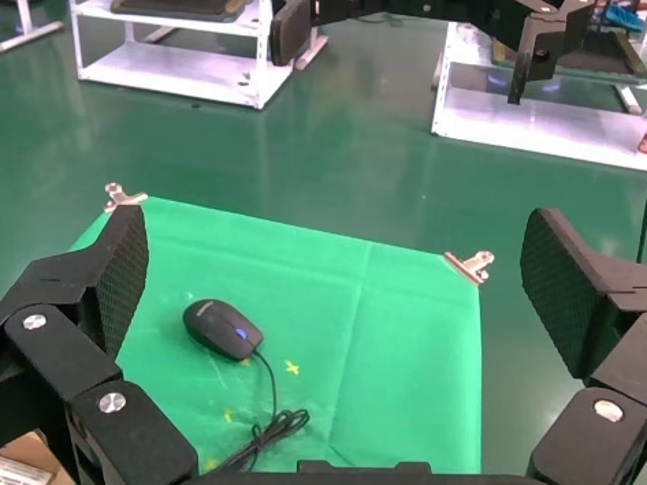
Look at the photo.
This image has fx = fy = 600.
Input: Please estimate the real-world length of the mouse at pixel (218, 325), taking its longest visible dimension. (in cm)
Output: Looks like 9.9 centimeters.
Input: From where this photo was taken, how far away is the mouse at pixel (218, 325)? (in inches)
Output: 27.8 inches or so.
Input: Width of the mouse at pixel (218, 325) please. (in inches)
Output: Best guess: 2.1 inches.
